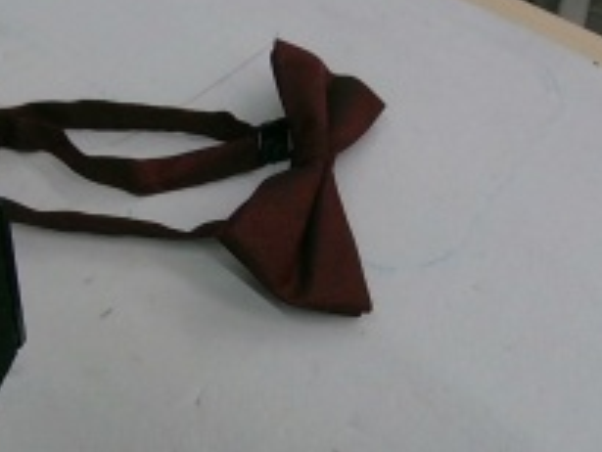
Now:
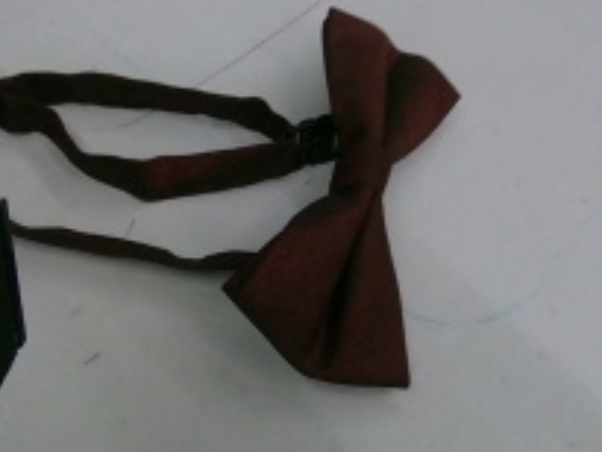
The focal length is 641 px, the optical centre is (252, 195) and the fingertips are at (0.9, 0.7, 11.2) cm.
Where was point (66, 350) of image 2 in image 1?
[83, 308]
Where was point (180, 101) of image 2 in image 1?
[160, 120]
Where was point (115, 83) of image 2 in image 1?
[107, 108]
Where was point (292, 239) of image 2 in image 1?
[265, 194]
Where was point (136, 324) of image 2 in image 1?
[140, 286]
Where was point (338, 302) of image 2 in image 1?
[306, 245]
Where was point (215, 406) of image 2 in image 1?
[213, 342]
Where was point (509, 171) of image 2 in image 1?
[431, 158]
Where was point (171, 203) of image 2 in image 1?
[160, 197]
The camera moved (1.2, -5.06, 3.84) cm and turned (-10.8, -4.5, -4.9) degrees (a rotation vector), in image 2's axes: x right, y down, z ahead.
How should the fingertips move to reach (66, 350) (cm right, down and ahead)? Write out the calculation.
Match in image 1: (83, 308)
Lens distortion: small
With the camera's turn undone = (83, 308) rotated by (10.8, 4.5, 4.9) degrees = (134, 173)
Shift in y = 173 - 350 = -177 px
Pixels from centre = 173 - 195 = -22 px
Depth = (focal length · move down - pixels from centre · move ahead) / shift = (641 · (-5.06) - (-22) · 3.84) / (-177) = (-3243.46 - (-84.48)) / (-177) = -3158.98 / (-177) = 17.8 cm
Right of the camera = (x - centre x) · depth / focal length = (66 - 252) · 17.8 / 641 = -5.2 cm
Down from the camera = (y - centre y) · depth / focal length = (350 - 195) · 17.8 / 641 = 4.3 cm
From the fingertips = (right, down, depth) - fingertips = (-5.2, 4.3, 17.8) - (0.9, 0.7, 11.2) = (-6.1, 3.6, 6.6) cm
Between the fingers? no
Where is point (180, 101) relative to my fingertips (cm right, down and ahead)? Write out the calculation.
Match in image 1: (160, 120)
Lens distortion: small
With the camera's turn undone = (160, 120) rotated by (10.8, 4.5, 4.9) degrees = (220, -11)
Shift in y = -11 - 101 = -112 px
Pixels from centre = -11 - 195 = -206 px
Depth = (focal length · move down - pixels from centre · move ahead) / shift = (641 · (-5.06) - (-206) · 3.84) / (-112) = (-3243.46 - (-791.04)) / (-112) = -2452.42 / (-112) = 21.9 cm
Right of the camera = (x - centre x) · depth / focal length = (180 - 252) · 21.9 / 641 = -2.5 cm
Down from the camera = (y - centre y) · depth / focal length = (101 - 195) · 21.9 / 641 = -3.2 cm
From the fingertips = (right, down, depth) - fingertips = (-2.5, -3.2, 21.9) - (0.9, 0.7, 11.2) = (-3.4, -3.9, 10.7) cm
Between the fingers? no
